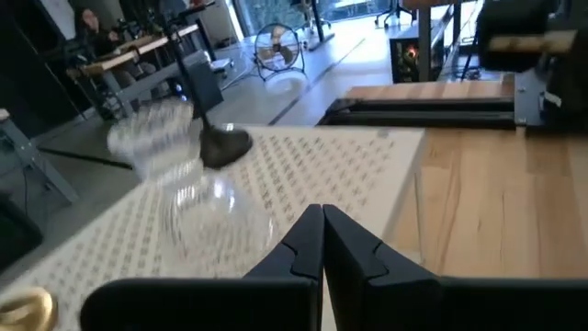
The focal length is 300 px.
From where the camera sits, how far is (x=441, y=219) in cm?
35.8

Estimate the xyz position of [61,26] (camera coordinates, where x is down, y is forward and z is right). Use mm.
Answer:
(-1628, 3372, -2690)

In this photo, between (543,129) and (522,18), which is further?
(543,129)

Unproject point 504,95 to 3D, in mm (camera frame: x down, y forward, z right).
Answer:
(-131, 527, 374)

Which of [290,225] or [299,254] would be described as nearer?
[299,254]

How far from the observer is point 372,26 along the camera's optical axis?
4.291 meters

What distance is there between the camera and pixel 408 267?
0.062m

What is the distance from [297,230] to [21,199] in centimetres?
331.9

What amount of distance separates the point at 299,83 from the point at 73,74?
8.159 feet

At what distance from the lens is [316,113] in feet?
8.874

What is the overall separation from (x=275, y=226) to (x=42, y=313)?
0.482ft

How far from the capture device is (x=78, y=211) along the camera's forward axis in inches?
93.60

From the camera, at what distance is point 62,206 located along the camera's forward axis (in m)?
2.535

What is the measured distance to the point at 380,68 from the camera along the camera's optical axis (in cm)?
314.5

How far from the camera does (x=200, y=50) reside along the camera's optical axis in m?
3.712

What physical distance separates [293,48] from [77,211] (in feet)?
9.297

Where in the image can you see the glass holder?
[175, 175]

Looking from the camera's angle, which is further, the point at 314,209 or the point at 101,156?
the point at 101,156
